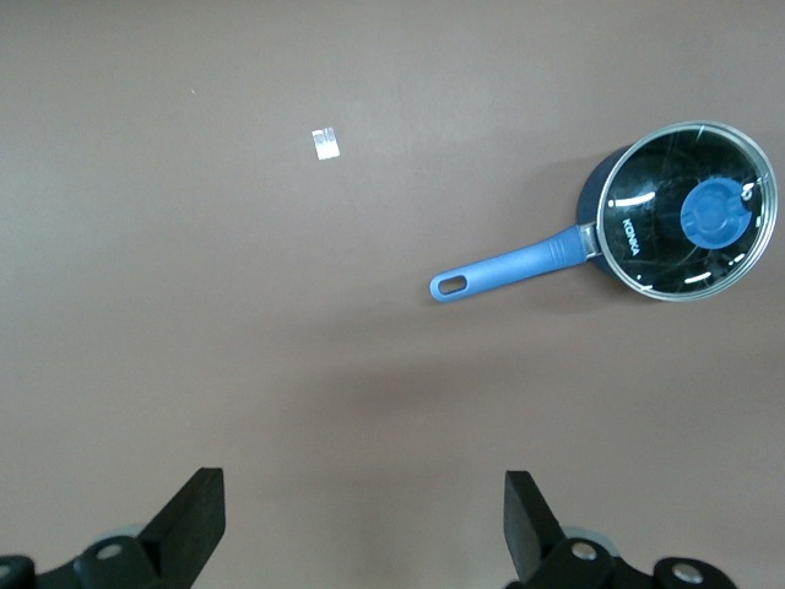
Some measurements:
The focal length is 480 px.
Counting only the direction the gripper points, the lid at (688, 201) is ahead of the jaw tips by 0.263 meters.
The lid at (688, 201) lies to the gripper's right.
